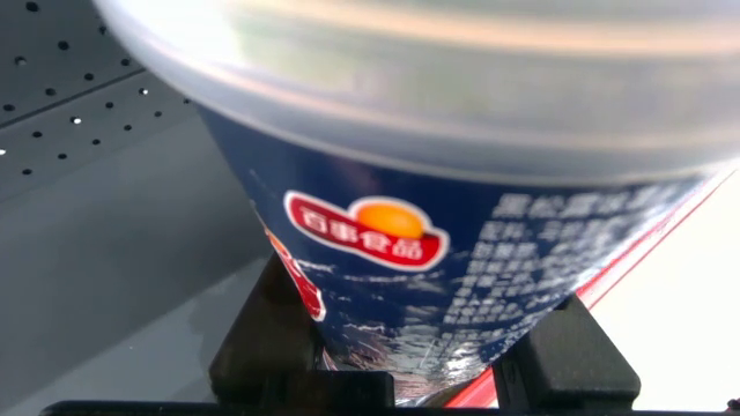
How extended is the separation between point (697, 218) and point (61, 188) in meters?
0.51

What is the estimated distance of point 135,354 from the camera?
20.8 cm

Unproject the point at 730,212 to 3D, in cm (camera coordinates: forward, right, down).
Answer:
(33.7, 32.5, -0.1)

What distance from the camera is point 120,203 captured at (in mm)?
250

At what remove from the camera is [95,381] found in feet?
0.65

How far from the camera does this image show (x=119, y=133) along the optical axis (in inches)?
10.34

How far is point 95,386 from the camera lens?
198 mm

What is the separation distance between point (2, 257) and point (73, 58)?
0.417ft

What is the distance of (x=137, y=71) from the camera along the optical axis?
0.820 feet

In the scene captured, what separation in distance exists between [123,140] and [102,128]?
15mm

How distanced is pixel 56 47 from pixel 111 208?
99 millimetres

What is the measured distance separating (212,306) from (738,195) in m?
0.46

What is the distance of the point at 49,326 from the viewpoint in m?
0.21

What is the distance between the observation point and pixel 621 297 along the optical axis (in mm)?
288

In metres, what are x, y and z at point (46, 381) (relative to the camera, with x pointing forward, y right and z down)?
(0.197, -0.171, 0.089)

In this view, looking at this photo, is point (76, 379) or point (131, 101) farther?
point (131, 101)

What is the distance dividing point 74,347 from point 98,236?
0.223ft

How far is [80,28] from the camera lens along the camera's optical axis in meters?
0.22

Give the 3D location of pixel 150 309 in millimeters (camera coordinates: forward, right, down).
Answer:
(221, -129, 57)
